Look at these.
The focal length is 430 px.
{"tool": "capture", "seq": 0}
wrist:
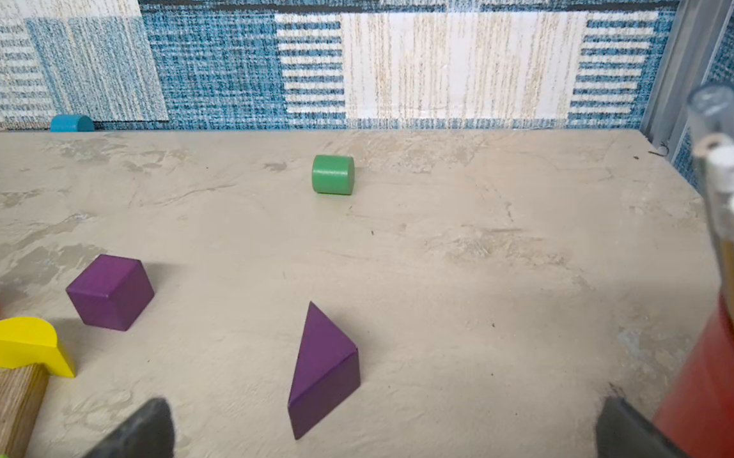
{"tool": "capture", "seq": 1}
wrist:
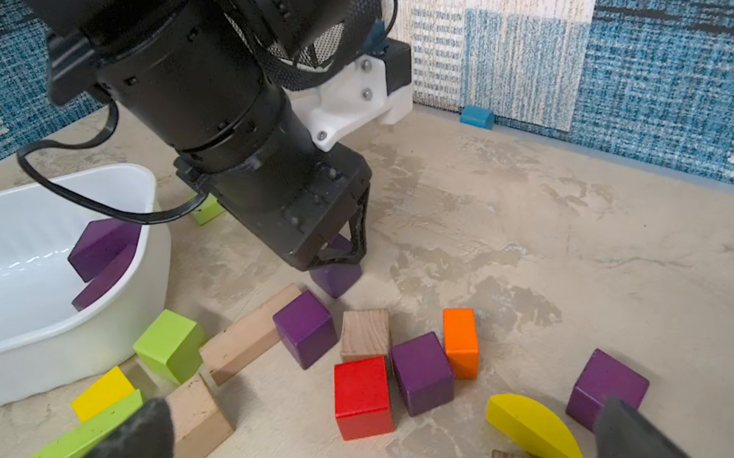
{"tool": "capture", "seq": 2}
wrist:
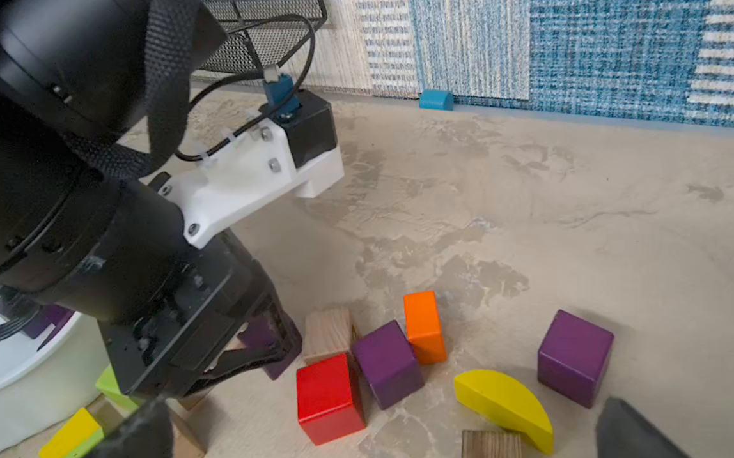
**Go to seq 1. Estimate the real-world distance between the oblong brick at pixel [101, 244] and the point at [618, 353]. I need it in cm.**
Approximately 39.4 cm.

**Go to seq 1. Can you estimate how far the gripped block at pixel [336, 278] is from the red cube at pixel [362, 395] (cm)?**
Approximately 9.7 cm.

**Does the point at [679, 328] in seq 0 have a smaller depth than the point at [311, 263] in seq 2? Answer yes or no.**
Yes.

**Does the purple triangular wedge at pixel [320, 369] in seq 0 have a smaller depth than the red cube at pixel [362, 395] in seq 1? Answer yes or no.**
Yes.

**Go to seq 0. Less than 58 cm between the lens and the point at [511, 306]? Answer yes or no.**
Yes.

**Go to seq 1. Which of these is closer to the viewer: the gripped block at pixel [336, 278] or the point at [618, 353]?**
The point at [618, 353].

